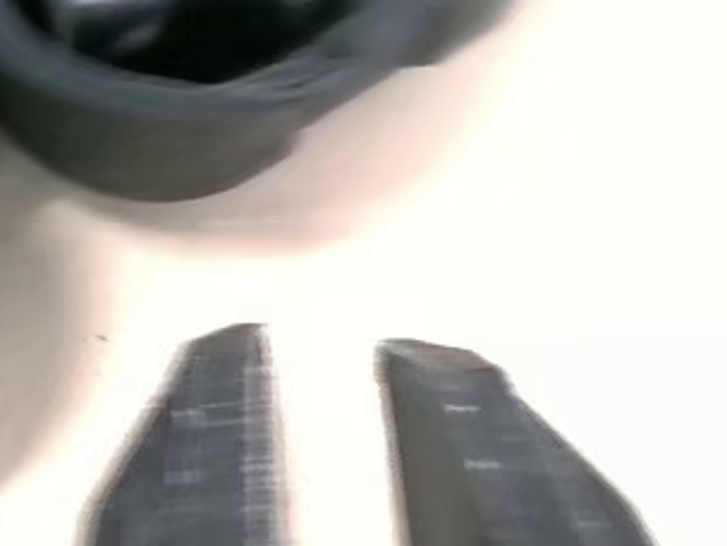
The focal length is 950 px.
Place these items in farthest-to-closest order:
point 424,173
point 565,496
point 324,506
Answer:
point 424,173 → point 324,506 → point 565,496

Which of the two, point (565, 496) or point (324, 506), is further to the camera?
point (324, 506)

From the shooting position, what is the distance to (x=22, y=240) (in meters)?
0.130

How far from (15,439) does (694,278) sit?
0.107 metres

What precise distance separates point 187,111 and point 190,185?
0.016 m

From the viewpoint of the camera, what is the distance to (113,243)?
0.133 metres

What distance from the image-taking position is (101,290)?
0.424ft

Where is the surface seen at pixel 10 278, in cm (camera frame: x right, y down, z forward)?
(-4.9, 0.1, 12.7)

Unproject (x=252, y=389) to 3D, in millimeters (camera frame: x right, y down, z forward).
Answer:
(-11, 11, 90)

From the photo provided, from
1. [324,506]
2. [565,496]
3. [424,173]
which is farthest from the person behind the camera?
[424,173]

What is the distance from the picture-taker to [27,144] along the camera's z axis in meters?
0.133

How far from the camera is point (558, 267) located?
0.491 feet

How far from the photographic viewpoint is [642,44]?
0.582ft

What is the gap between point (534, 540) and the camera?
0.230ft

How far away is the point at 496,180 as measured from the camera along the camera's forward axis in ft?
0.507

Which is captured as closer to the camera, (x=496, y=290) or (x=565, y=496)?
(x=565, y=496)

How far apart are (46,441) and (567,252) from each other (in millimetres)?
84

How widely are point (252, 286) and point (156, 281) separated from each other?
0.014m

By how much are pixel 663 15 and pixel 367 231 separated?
78 mm

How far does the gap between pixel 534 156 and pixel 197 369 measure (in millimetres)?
81

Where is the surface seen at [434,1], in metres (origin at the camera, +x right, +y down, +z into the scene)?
(0.010, -0.040, 0.144)

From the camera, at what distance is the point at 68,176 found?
135 mm

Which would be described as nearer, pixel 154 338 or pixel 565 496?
pixel 565 496
